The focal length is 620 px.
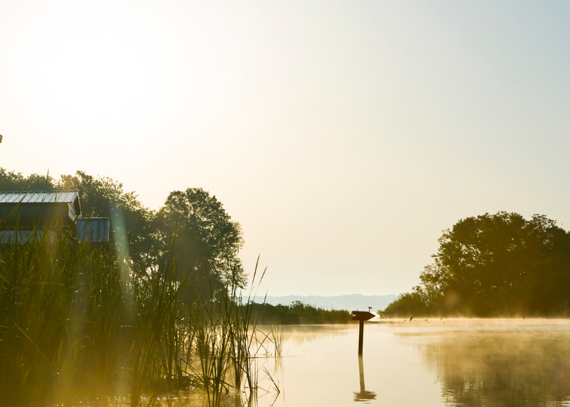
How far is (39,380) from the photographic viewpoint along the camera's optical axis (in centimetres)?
372

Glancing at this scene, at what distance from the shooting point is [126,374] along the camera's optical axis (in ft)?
20.0

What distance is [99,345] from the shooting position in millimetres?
5511

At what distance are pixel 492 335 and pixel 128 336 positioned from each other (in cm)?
1502

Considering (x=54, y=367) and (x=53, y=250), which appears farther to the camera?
(x=53, y=250)

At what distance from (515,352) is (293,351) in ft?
14.2

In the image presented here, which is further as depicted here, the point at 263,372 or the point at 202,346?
the point at 263,372

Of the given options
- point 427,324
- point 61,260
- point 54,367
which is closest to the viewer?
point 54,367

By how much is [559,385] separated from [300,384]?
3105 mm

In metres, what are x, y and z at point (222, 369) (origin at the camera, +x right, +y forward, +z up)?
(-0.63, 6.30, -1.69)

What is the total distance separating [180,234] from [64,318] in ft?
143

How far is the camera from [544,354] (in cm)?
1141

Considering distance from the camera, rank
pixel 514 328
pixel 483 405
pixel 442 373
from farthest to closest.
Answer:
pixel 514 328, pixel 442 373, pixel 483 405

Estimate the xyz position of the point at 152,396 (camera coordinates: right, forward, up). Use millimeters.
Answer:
(-1139, 5348, -1658)

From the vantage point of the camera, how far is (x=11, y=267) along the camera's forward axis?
4067 millimetres

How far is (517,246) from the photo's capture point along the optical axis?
42093mm

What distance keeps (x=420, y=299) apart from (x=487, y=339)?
26.6 m

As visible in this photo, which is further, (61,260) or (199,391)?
(199,391)

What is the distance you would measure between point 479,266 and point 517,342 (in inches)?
1104

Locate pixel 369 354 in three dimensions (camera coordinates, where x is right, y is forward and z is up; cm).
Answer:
(157, 1153, -282)

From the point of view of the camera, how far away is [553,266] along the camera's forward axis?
39550 millimetres

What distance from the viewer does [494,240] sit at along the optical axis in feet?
138

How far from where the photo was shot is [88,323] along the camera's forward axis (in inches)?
212
